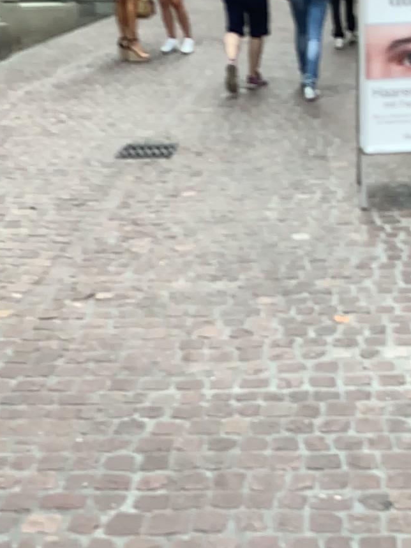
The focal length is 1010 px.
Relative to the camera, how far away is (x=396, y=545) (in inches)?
98.8

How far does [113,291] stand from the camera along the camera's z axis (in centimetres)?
432

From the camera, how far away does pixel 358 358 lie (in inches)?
139

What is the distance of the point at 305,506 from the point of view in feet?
8.86

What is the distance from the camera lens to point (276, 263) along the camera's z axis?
4518mm

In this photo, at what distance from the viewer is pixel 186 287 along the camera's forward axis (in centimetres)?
432

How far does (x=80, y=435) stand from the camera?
10.3 ft

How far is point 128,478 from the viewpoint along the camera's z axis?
2.89 meters

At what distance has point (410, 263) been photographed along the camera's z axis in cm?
439
